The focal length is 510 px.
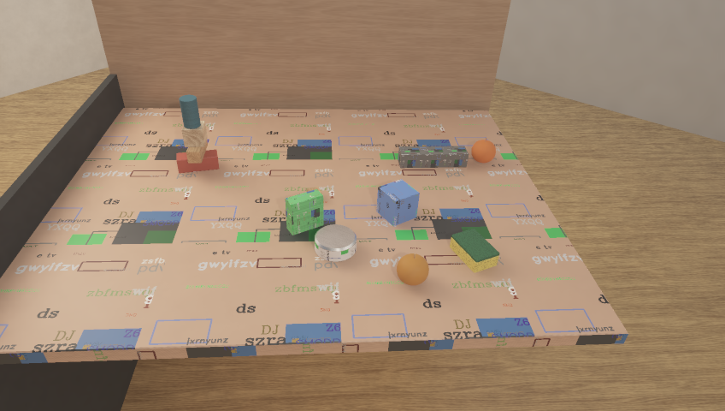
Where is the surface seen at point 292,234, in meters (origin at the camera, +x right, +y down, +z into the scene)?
(-0.147, 0.060, 1.074)

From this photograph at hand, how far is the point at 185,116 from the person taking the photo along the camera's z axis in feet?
3.883

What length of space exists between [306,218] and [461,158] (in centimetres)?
47.1

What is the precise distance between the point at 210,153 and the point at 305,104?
42.6 cm

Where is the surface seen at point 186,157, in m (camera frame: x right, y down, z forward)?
(-0.429, -0.116, 1.245)

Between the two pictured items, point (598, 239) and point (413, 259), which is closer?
point (413, 259)

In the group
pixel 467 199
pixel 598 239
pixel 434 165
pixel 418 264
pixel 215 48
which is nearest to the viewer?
pixel 418 264

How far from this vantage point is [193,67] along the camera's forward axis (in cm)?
150.0

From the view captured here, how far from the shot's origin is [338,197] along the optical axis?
1199mm

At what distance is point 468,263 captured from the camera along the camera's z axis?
1.010 meters

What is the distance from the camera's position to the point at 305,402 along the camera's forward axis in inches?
60.81

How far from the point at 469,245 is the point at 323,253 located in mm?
292

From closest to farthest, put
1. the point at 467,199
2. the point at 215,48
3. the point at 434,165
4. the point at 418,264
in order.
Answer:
the point at 418,264, the point at 467,199, the point at 434,165, the point at 215,48

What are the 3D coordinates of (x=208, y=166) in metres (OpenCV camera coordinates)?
(-0.383, -0.096, 1.265)

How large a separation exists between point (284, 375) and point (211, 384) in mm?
223

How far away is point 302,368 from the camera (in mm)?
1642

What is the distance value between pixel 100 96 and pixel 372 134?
2.450 ft

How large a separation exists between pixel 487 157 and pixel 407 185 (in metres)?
0.309

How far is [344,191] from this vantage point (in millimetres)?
1221

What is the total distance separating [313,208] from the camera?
3.501 ft

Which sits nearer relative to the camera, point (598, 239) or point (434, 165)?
point (434, 165)

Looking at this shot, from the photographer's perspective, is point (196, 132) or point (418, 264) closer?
point (418, 264)

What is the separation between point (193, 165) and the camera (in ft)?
4.109
